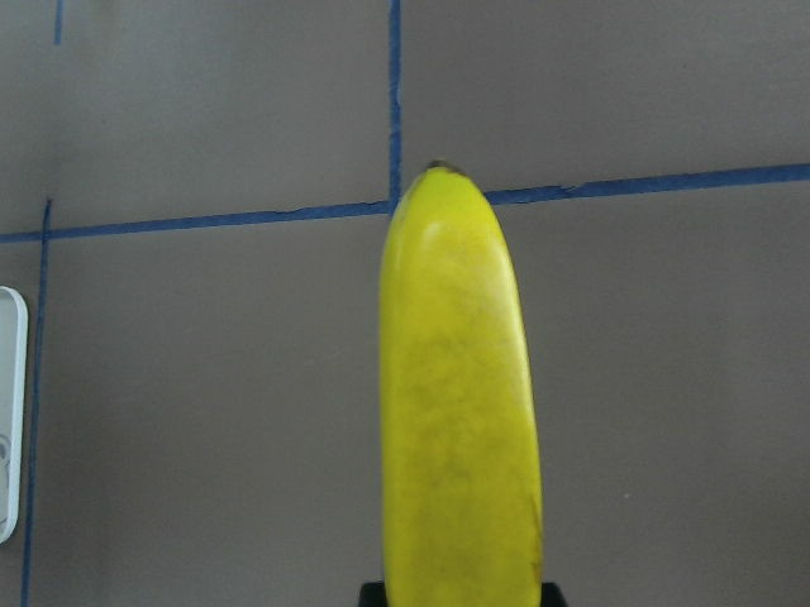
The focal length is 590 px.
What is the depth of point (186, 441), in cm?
51.5
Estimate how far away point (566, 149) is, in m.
0.40
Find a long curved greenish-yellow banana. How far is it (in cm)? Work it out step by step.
Pixel: (462, 521)
Edge pixels: (382, 387), (530, 384)
Span in pixels = sqrt((530 - 382)^2 + (387 - 384)^2) = 148 px
Physical span ≈ 3.2 cm
Distance = focal length * physical span / span in pixels = 590 * 3.2 / 148 = 12.8 cm
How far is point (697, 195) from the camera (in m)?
0.36
